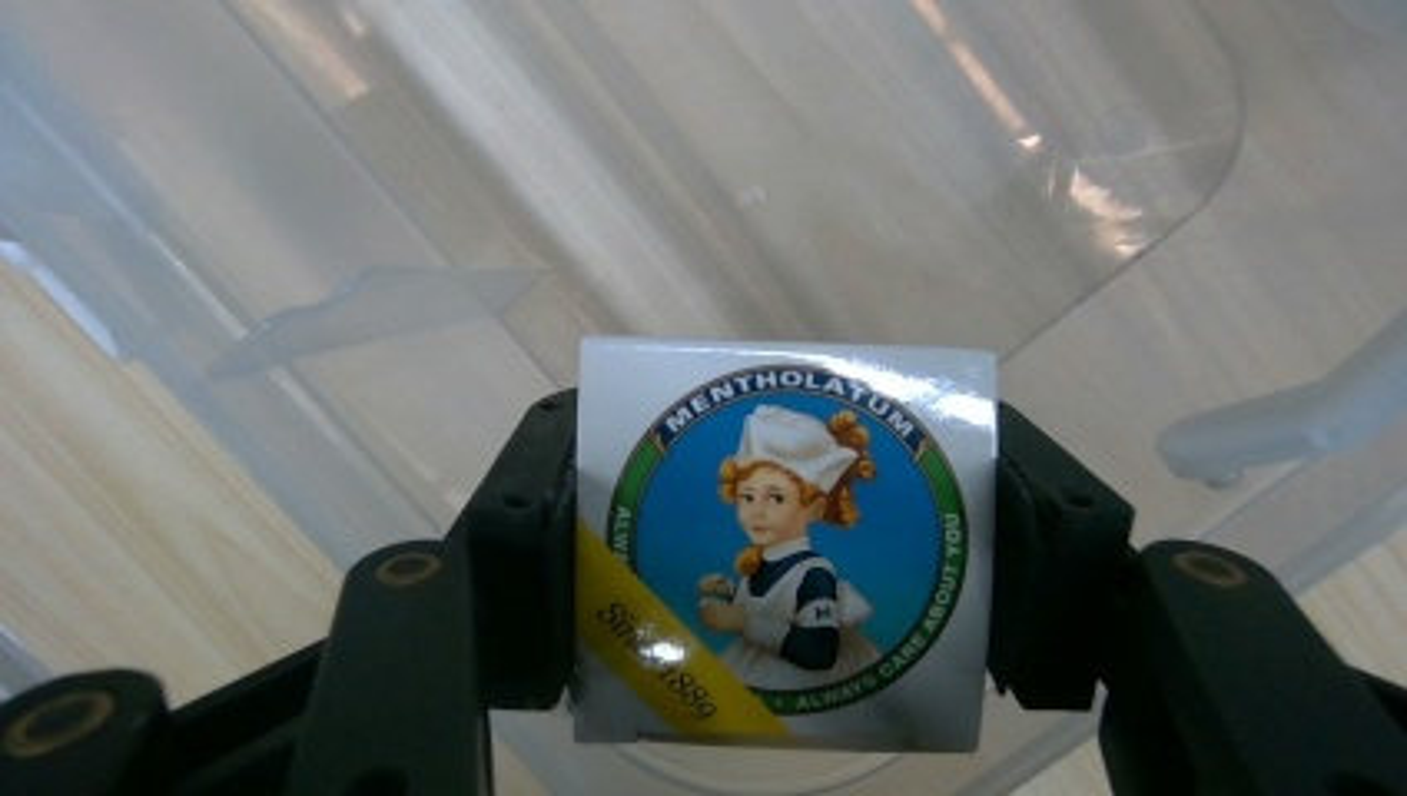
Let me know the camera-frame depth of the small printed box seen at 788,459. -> ~82mm.
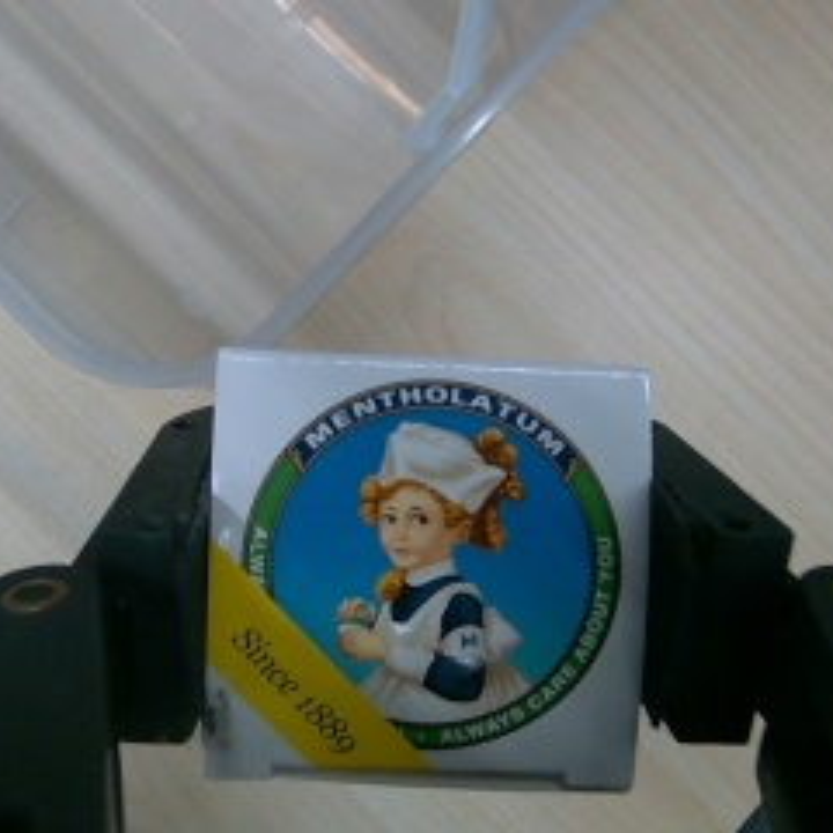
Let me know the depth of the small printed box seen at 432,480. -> ~81mm.
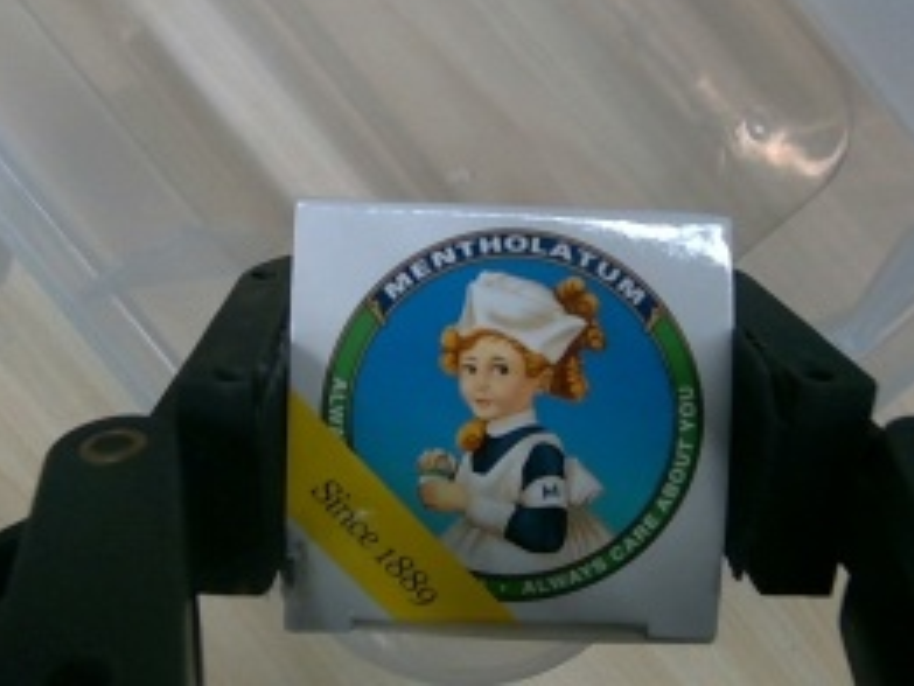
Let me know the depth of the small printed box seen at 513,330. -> ~81mm.
